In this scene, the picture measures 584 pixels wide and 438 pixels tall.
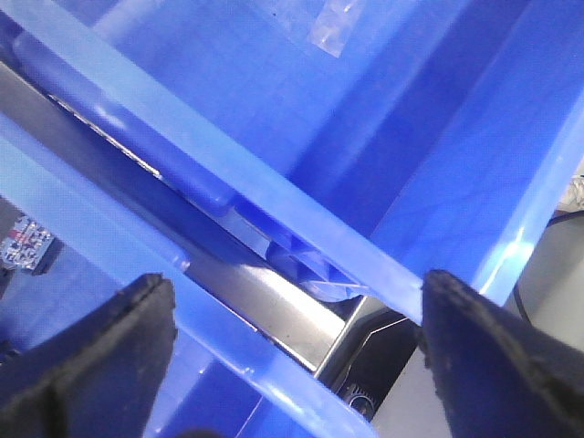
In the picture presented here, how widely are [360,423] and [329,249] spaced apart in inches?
2.42

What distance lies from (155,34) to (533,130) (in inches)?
10.43

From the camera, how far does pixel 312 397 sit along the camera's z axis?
0.159m

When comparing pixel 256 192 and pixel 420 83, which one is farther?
pixel 420 83

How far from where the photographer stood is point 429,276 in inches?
4.24

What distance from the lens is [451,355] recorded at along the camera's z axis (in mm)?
97

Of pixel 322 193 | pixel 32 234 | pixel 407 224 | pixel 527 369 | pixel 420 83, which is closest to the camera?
pixel 527 369

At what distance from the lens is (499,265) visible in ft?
0.595

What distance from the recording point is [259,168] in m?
0.172

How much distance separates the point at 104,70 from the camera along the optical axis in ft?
0.547

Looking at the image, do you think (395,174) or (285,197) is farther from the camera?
(395,174)

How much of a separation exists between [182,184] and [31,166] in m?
0.055

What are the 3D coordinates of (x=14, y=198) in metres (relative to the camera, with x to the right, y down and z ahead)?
(-0.094, 0.000, 0.152)

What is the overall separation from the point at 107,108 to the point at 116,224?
0.052 meters

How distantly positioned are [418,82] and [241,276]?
22.2 cm

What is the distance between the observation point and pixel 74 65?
0.165 m

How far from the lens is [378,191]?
358mm

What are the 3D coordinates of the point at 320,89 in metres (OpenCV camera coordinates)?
(0.023, -0.088, 0.362)

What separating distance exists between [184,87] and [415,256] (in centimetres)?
20.7

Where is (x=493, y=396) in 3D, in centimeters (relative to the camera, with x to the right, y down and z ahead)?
(3.6, 3.6, 8.2)

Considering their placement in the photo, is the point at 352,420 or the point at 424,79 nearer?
the point at 352,420

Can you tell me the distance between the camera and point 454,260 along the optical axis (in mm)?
205

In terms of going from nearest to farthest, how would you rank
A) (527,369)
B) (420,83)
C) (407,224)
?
(527,369), (407,224), (420,83)
